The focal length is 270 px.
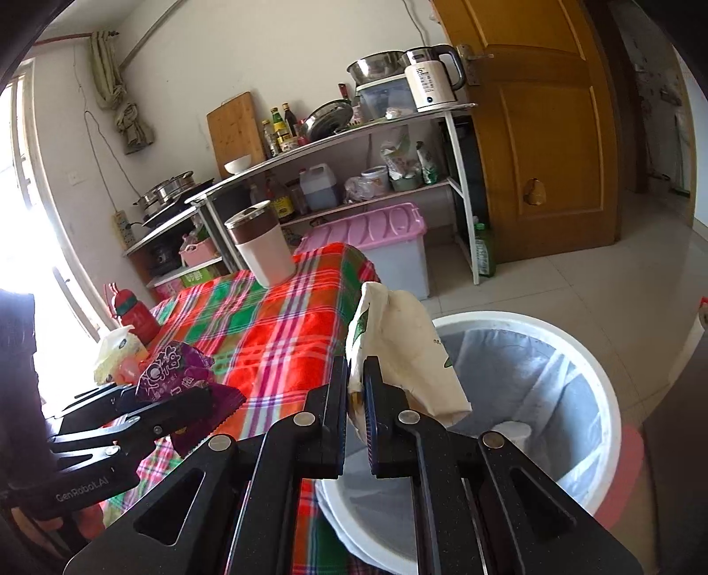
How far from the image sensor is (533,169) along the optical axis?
84.7 cm

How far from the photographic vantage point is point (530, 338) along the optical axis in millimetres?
223

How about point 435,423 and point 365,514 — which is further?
point 365,514

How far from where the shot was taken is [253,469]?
0.208 ft

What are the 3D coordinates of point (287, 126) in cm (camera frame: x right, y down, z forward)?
(-31.6, -84.3, 112.0)

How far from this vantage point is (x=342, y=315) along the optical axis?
0.37 meters

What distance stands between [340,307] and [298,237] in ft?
3.66

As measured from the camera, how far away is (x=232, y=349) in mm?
344

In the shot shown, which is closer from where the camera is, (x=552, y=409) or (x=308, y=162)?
(x=552, y=409)

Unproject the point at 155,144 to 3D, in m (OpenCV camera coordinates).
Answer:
(-1.278, -0.995, 1.212)

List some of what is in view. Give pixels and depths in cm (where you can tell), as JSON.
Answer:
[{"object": "wrapper", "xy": [177, 367], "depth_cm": 13.4}, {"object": "pink-lidded box", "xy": [385, 239], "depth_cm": 94.2}, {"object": "red bottle", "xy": [135, 312], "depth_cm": 44.8}, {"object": "white paper bag", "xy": [407, 354], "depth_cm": 13.0}, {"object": "wooden door", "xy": [553, 133], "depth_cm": 72.7}, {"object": "tissue pack", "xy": [117, 354]}]

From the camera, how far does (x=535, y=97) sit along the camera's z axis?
0.66 metres

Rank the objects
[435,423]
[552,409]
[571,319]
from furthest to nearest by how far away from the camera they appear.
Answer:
[571,319], [552,409], [435,423]

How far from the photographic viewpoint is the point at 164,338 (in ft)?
1.47

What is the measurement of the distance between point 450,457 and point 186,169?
1.82 meters

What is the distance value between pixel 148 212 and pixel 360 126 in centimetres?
128.6

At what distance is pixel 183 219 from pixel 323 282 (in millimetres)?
993

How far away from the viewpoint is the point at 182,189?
3.660ft
